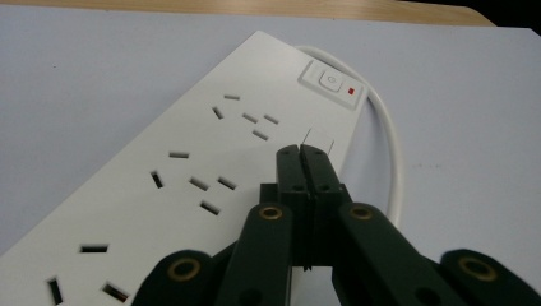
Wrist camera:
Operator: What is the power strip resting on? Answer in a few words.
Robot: A pale, flat tabletop.
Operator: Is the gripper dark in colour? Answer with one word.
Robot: Yes
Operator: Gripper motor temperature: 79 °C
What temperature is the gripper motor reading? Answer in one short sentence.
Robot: The gripper motor temperature is 79 °C.
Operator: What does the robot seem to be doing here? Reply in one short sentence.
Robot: The gripper seems to be reaching toward a white power strip.
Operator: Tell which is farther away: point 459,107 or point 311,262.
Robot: point 459,107
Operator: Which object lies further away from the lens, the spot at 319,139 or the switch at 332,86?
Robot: the switch
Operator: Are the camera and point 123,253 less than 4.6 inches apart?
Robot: yes
